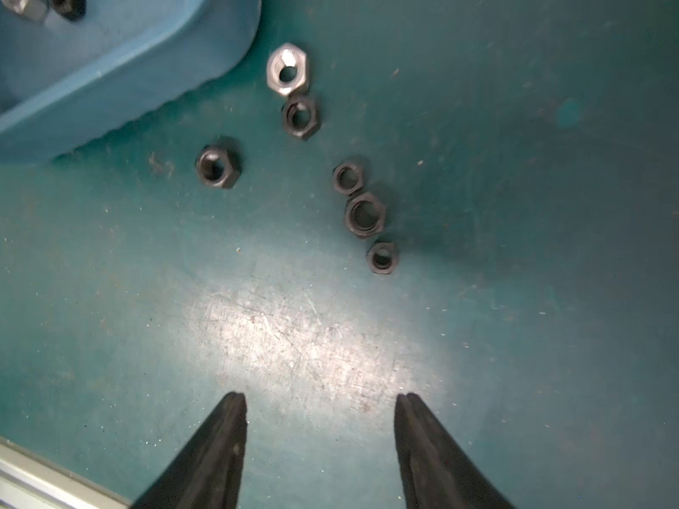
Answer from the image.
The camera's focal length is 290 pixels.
need distance the black nut at 301,115 to the shallow blue-grey plastic storage box at 12,89
(in inches)
8.7 inches
To grasp the silver nut at 287,57, what opening width is needed in inches?
1.0 inches
More than 2 inches wide: is that true of the black nut at 301,115?
No
